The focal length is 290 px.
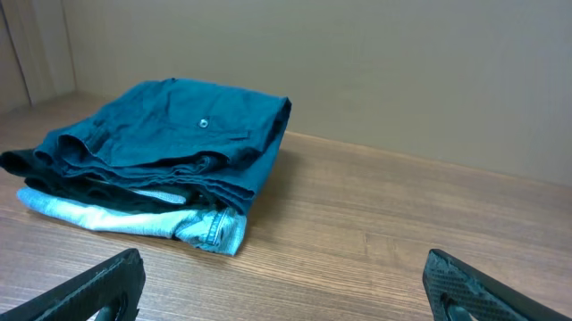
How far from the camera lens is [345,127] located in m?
0.613

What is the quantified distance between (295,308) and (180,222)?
0.467 ft

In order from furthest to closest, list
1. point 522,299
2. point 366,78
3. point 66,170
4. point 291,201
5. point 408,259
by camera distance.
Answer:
point 366,78
point 291,201
point 408,259
point 66,170
point 522,299

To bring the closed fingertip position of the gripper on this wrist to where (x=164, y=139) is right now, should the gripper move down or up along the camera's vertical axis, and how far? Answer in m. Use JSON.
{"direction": "up", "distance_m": 0.062}

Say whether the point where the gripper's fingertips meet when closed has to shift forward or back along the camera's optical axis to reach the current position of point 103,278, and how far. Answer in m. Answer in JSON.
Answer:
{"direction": "back", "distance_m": 0.020}

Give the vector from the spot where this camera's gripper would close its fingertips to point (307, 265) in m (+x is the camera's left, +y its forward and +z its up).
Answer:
(-0.025, 0.222, -0.081)

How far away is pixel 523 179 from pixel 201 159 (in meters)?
0.655

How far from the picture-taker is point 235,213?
0.324m

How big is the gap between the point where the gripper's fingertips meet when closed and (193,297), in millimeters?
209

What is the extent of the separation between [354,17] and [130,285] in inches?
21.30

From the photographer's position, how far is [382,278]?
31.7 centimetres

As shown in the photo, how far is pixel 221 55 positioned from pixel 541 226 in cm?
63.7

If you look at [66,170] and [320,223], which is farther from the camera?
[320,223]

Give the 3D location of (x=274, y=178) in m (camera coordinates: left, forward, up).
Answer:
(0.018, 0.459, -0.028)

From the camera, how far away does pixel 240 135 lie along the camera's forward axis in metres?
0.388

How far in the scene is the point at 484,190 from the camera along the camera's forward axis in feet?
1.745

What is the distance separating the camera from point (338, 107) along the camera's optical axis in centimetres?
59.5

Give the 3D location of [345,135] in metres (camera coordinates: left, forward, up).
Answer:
(-0.126, 0.622, 0.056)

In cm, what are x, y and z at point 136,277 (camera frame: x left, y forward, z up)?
(4.7, 9.1, -3.7)

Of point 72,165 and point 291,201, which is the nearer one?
point 72,165

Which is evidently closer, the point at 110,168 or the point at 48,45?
the point at 110,168

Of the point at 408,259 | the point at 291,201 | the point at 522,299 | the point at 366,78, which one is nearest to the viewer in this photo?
the point at 522,299

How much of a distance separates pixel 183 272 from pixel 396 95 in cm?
48.6

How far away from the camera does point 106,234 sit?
1.013 feet

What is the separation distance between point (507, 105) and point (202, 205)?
57.9cm

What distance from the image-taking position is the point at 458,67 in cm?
52.4

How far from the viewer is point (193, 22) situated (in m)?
0.560
